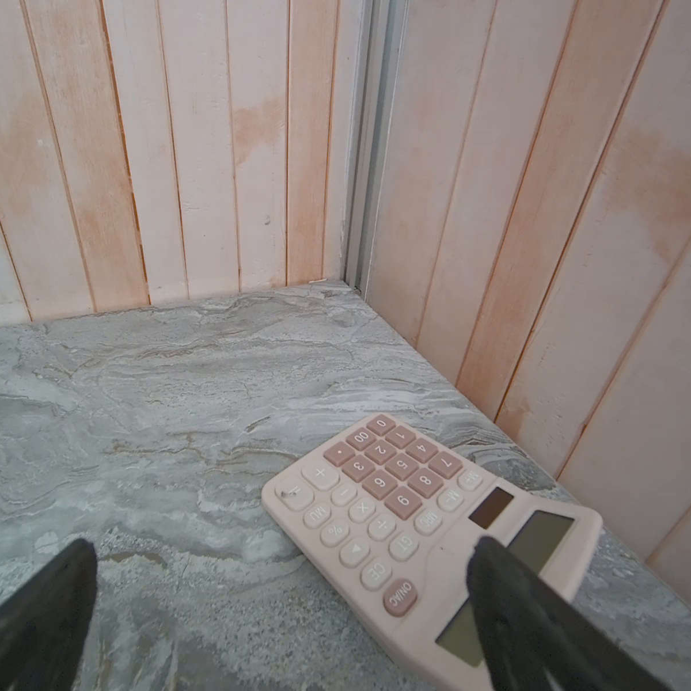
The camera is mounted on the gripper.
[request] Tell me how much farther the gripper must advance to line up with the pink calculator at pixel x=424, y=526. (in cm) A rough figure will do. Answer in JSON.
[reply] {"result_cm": 9}
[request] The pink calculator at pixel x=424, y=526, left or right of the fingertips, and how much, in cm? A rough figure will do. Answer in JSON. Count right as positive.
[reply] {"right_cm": 7}
